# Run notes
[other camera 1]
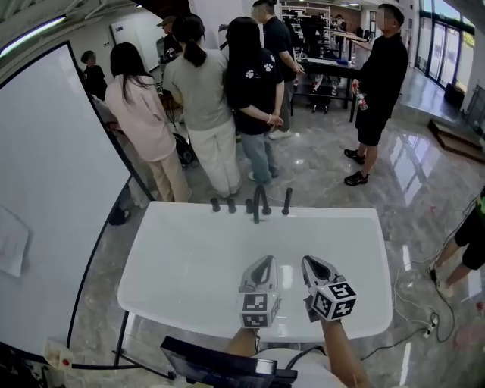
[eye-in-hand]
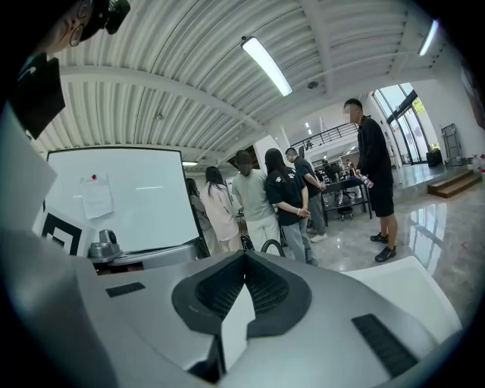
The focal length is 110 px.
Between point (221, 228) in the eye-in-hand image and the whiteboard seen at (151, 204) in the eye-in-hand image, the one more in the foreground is the whiteboard seen at (151, 204) in the eye-in-hand image.
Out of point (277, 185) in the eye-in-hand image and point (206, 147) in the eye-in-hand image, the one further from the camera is point (206, 147) in the eye-in-hand image.
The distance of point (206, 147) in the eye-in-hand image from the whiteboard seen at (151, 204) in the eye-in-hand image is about 2928 mm.
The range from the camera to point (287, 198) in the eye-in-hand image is 1087 mm.
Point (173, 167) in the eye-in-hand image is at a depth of 955 mm.
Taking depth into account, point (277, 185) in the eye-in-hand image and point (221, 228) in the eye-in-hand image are 772 mm apart.
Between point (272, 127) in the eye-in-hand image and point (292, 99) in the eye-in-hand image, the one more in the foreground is point (292, 99) in the eye-in-hand image.
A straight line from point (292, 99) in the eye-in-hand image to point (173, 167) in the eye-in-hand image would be 2823 mm long.
